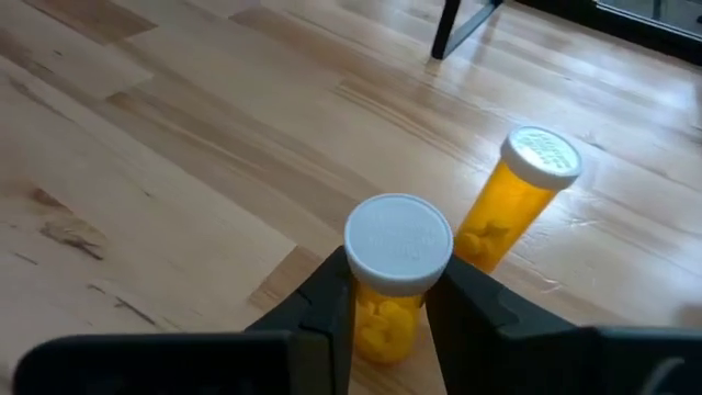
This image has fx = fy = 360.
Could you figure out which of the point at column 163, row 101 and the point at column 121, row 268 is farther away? The point at column 163, row 101.
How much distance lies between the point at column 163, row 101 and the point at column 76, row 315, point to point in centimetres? Approx. 12.7 centimeters.
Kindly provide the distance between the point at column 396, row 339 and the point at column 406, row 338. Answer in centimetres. Approx. 0.4 centimeters.
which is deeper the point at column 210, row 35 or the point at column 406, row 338 The point at column 210, row 35.
